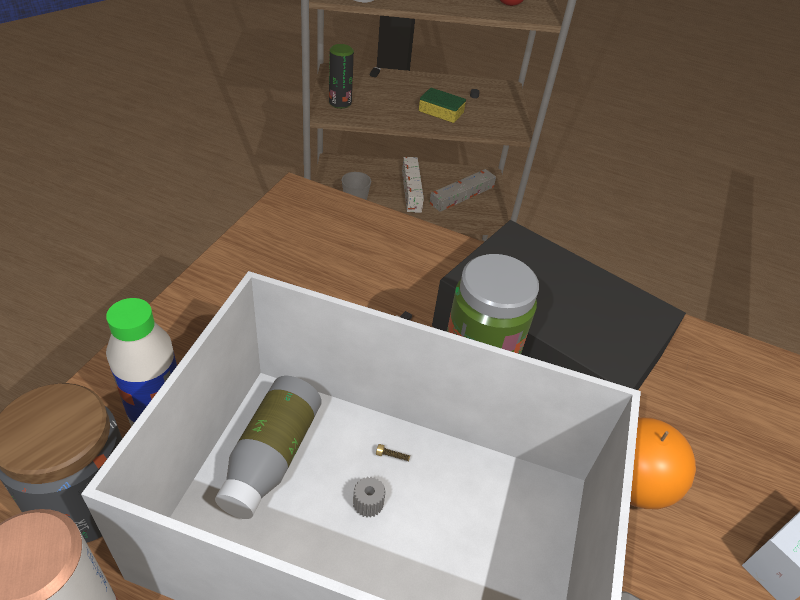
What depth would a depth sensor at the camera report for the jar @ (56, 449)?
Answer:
Approximately 41.8cm
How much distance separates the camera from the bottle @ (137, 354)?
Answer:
Approximately 47.8cm
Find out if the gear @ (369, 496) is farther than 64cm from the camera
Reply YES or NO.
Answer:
NO
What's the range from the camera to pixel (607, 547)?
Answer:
Approximately 40.4cm
